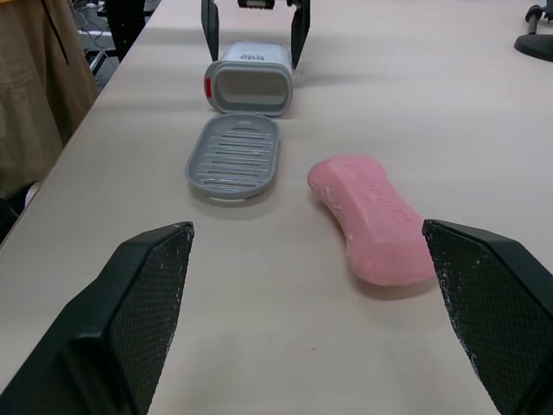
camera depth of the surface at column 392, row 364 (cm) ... 12.5
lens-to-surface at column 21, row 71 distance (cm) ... 54.4
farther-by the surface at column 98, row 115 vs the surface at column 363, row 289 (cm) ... 12.3
